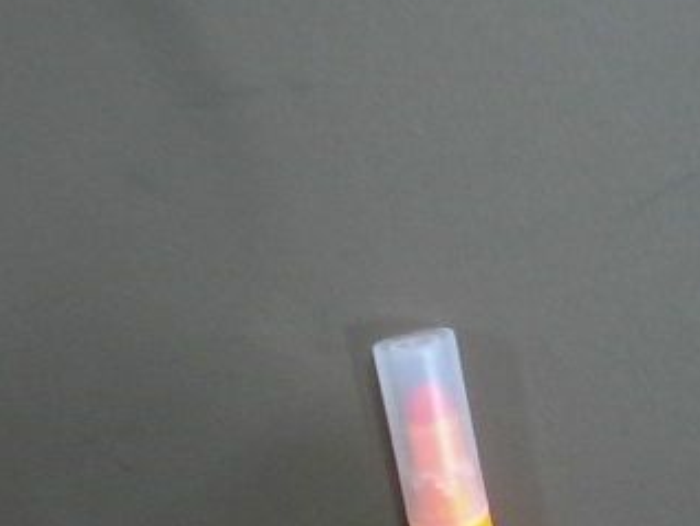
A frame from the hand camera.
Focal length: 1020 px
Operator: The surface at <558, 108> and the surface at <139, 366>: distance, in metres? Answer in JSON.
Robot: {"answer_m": 0.092}
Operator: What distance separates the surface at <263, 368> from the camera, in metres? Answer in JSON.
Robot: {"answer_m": 0.195}
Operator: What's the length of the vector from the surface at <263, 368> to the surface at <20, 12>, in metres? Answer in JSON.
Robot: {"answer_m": 0.078}
